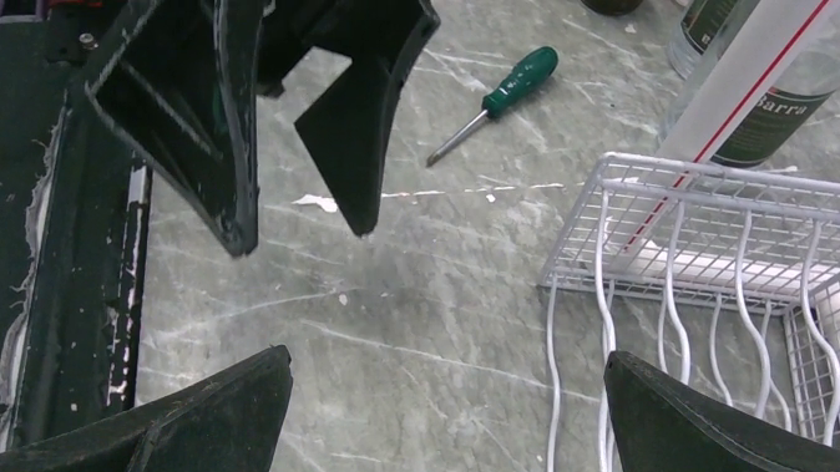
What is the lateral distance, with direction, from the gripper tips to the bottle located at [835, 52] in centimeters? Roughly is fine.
Right 24 cm
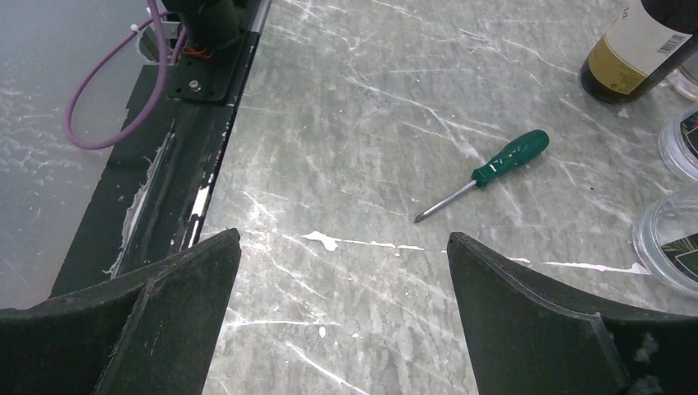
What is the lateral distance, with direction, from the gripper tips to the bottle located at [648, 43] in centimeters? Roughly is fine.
Right 28 cm
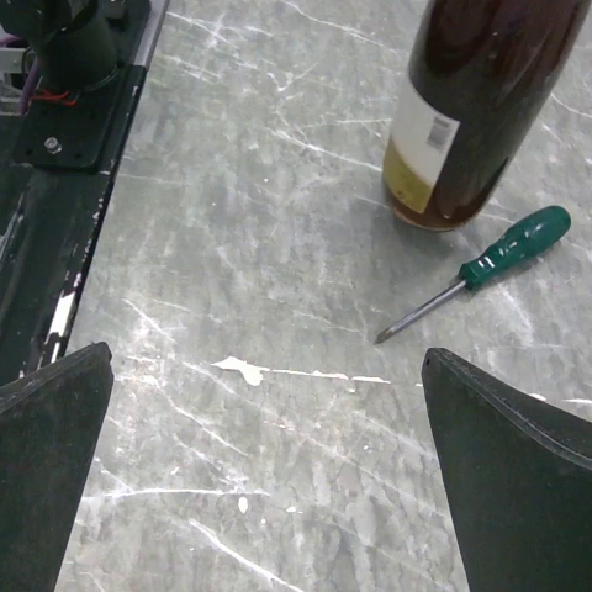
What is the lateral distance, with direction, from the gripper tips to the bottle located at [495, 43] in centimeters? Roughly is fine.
Right 10 cm
